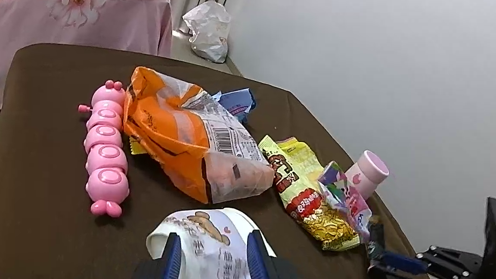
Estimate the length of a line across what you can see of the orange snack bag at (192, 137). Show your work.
Physical span ≈ 15.9 cm
Edges: (132, 73), (248, 197)
Span in pixels = √((248 - 132)² + (197 - 73)²) = 170 px
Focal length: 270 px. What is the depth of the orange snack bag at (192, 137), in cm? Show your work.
Distance = focal length × physical span / span in pixels = 270 × 15.9 / 170 = 25.3 cm
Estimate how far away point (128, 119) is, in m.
0.216
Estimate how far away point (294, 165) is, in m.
0.279
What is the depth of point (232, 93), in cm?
33.5
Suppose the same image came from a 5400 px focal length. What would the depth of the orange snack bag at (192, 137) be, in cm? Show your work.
Distance = focal length × physical span / span in pixels = 5400 × 15.9 / 170 = 505.1 cm
